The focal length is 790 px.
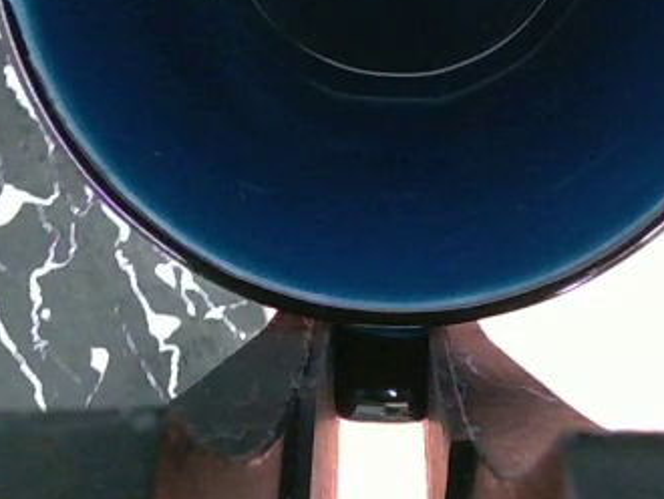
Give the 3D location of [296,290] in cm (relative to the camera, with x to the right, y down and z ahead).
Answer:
(-0.4, 0.5, 10.3)

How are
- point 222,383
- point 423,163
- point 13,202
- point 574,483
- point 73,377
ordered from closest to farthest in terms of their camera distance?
point 574,483, point 222,383, point 423,163, point 13,202, point 73,377

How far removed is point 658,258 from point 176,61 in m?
0.131

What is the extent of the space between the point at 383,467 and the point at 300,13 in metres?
0.130

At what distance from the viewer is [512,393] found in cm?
8.7

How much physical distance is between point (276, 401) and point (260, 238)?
29 mm

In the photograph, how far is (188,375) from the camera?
0.718 feet

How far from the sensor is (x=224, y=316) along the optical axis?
8.27 inches

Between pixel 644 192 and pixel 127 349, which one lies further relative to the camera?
pixel 127 349

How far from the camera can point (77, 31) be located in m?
0.101

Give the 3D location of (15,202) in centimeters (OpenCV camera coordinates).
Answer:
(-7.8, -1.2, 20.1)

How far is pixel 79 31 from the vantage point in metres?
0.101

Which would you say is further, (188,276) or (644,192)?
(188,276)

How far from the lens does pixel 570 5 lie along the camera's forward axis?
0.137 m

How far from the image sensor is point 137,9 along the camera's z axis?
114mm

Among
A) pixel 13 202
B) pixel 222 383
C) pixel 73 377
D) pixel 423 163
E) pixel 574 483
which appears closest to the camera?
pixel 574 483

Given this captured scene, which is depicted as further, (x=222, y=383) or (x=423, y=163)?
(x=423, y=163)

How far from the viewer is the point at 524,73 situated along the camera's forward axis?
0.141 meters

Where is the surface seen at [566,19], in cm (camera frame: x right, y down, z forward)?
(4.3, -4.2, 13.7)

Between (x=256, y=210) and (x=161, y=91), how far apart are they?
0.88 inches

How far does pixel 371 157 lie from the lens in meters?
0.133

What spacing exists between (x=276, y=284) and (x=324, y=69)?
0.222 feet

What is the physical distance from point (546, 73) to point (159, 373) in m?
0.135
